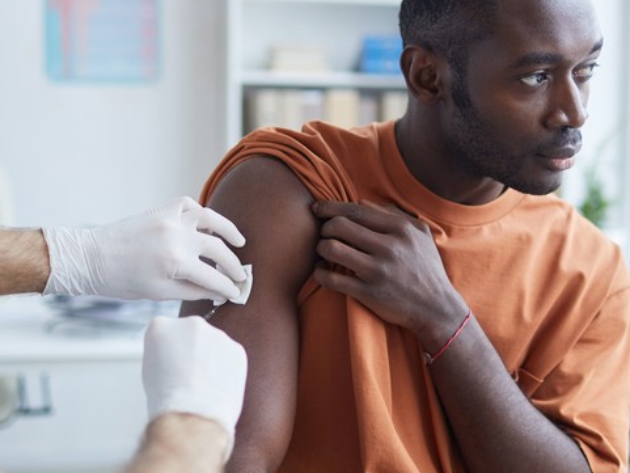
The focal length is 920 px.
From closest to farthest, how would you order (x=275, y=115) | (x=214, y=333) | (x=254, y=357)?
(x=214, y=333) → (x=254, y=357) → (x=275, y=115)

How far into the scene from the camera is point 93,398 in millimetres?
3953

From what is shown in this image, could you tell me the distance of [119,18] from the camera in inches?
153

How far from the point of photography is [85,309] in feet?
7.98

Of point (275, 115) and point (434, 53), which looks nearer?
point (434, 53)

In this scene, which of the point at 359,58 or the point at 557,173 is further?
the point at 359,58

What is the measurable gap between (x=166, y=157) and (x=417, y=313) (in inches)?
116

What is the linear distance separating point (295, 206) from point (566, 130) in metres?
0.38

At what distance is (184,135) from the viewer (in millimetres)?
3962

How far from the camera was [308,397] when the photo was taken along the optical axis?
4.01 feet

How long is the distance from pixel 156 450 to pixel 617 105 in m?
2.95

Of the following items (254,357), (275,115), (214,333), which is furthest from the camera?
(275,115)

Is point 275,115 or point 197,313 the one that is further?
point 275,115

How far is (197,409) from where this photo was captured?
2.78ft

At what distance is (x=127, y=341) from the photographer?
7.48ft

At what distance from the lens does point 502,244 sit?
1.29 metres

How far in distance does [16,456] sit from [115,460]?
1.32ft

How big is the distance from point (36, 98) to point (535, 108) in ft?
10.0

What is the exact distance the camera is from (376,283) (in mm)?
1142

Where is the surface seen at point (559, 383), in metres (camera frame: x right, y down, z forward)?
(0.34, 0.21, 1.27)

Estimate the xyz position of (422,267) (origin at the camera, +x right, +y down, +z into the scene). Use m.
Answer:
(0.14, 0.04, 1.16)

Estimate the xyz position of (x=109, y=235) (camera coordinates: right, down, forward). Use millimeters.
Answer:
(-281, -2, 1275)

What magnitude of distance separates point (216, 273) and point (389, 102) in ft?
8.77
